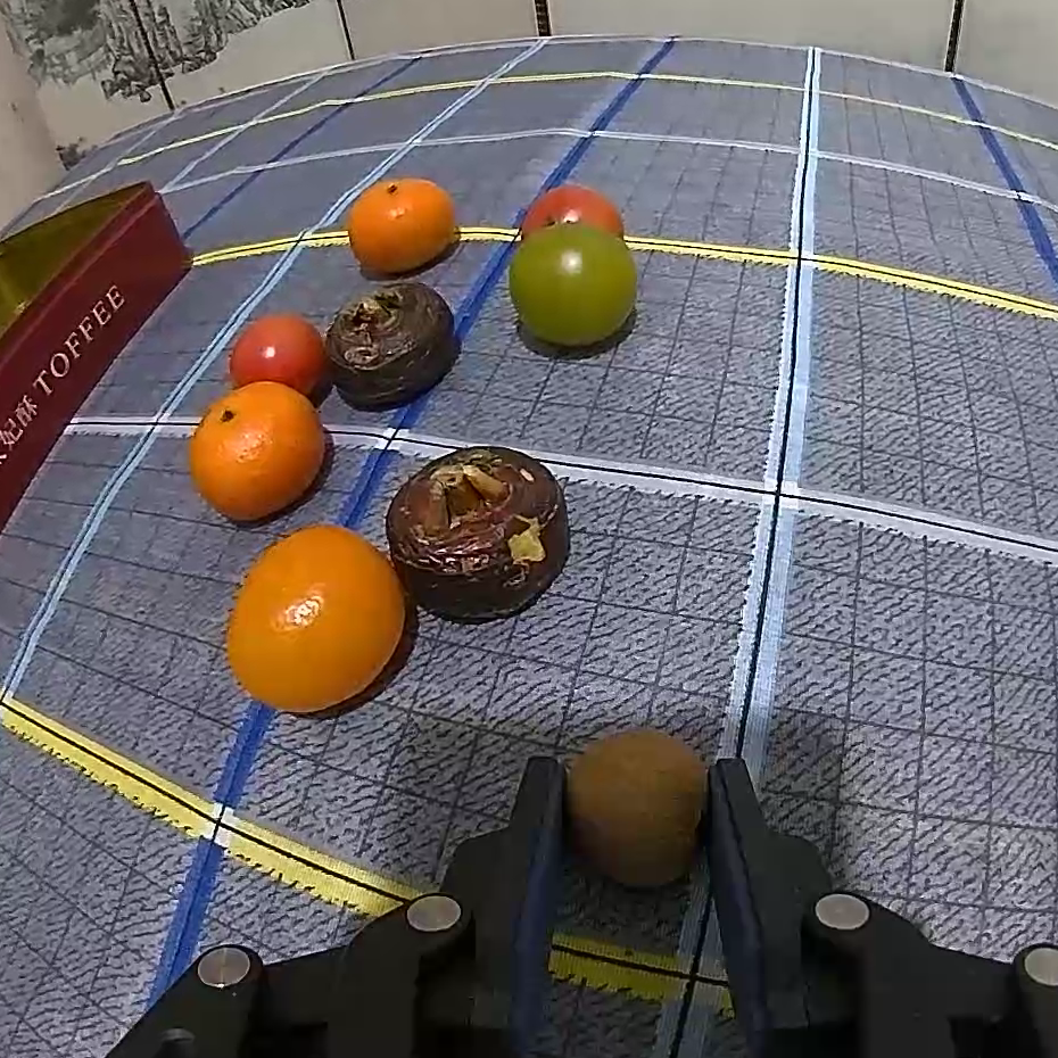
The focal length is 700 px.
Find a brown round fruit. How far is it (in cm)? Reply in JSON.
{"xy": [476, 528], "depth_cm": 13.6}
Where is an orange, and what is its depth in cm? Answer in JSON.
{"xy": [317, 610], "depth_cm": 12.0}
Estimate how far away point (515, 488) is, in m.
0.141
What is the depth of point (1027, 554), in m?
0.149
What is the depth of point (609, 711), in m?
0.136
